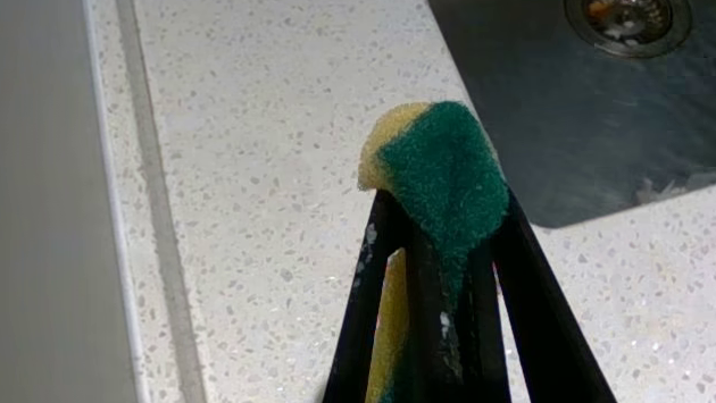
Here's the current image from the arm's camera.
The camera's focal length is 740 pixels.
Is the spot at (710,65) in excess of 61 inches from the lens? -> no
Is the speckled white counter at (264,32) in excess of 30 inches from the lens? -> no
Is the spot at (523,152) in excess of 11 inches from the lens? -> yes
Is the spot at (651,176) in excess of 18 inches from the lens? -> yes
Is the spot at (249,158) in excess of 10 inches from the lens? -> yes
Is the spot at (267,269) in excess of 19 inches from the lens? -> no
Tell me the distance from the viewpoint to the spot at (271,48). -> From the lens, the spot at (271,48) is about 15.8 inches away.
